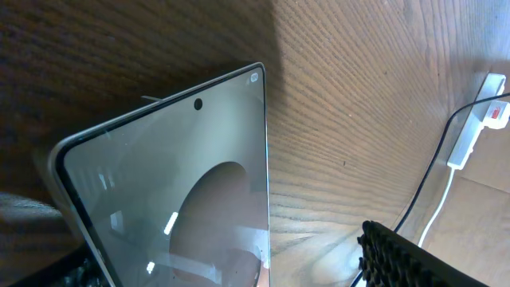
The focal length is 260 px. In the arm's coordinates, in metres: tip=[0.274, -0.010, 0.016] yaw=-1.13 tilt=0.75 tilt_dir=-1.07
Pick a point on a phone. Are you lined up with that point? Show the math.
Phone: pixel (154, 178)
Spot straight below the gripper: (225, 212)
Gap right in the picture ~ -0.027 m
Gap up in the picture ~ 0.028 m
Picture right, in the arm's axes = (cos(yaw), sin(yaw)) = (cos(-1.13), sin(-1.13)) = (0.427, -0.904)
Picture up, in the arm's axes = (-sin(yaw), cos(yaw)) = (0.904, 0.427)
Move = gap right * picture right + gap up * picture up = -0.027 * (0.427, -0.904) + 0.028 * (0.904, 0.427) = (0.014, 0.036) m
New position = tip + move = (0.274, -0.010) + (0.014, 0.036) = (0.288, 0.026) m
Distance to move = sqrt(0.014**2 + 0.036**2) = 0.039 m
Lined up (within 0.02 m)? 0.039 >= 0.02, so no
